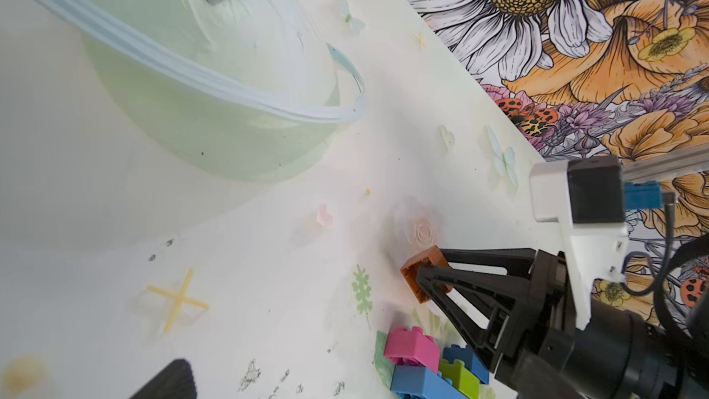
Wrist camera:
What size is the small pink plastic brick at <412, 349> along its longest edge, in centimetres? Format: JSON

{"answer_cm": 4}

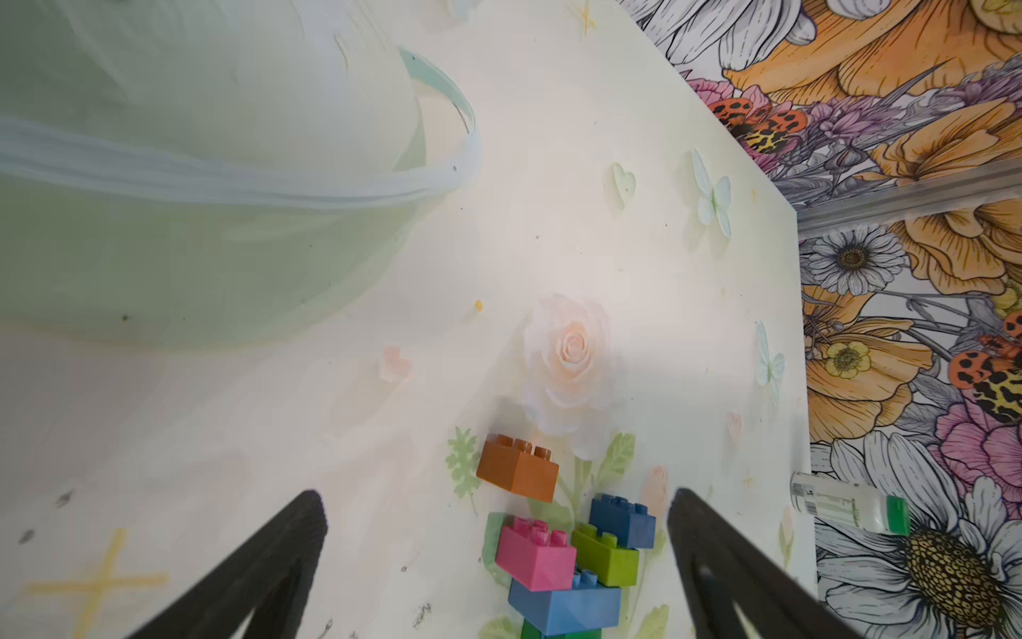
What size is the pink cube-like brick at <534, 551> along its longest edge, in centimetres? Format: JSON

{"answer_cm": 4}

